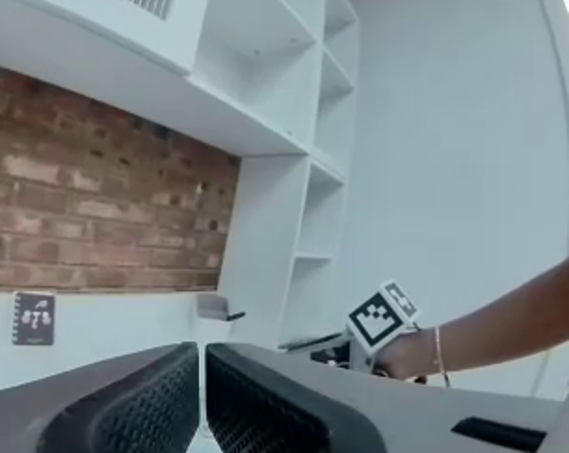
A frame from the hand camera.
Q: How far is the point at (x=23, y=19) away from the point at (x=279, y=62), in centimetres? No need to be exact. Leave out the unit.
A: 69
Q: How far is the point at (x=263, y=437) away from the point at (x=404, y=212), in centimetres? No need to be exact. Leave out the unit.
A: 98
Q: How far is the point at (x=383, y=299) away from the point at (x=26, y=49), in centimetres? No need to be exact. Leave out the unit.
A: 62
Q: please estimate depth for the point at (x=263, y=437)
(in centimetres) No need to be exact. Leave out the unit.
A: 8
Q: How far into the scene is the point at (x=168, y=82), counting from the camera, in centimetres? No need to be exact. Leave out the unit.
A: 39
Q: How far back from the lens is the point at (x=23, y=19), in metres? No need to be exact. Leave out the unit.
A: 0.19
